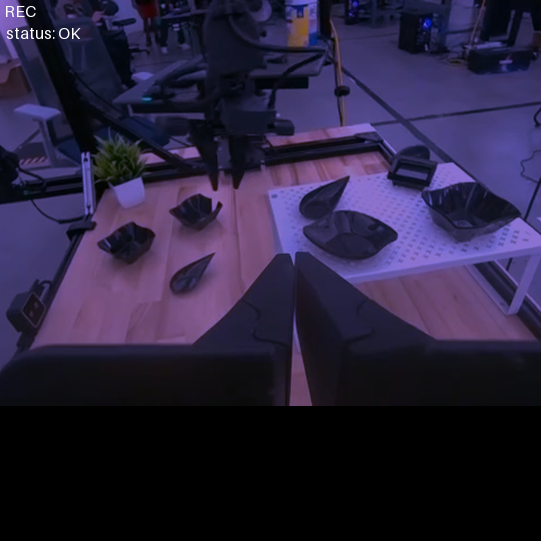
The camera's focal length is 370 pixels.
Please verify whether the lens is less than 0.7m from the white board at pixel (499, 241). yep
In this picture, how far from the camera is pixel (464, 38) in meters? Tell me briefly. Depth: 4.73m.
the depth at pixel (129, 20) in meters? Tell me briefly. The camera is 4.83m from pixel (129, 20).
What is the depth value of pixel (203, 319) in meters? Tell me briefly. 0.56m from the camera.
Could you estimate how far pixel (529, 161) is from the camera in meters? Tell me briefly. Around 2.42m.
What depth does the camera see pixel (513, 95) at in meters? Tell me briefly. 3.37m, roughly.
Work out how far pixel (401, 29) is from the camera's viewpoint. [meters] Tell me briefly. I'd estimate 5.02m.
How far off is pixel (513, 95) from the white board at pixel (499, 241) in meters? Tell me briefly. Somewhere around 3.63m.
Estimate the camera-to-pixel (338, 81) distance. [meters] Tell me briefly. 1.49m, roughly.
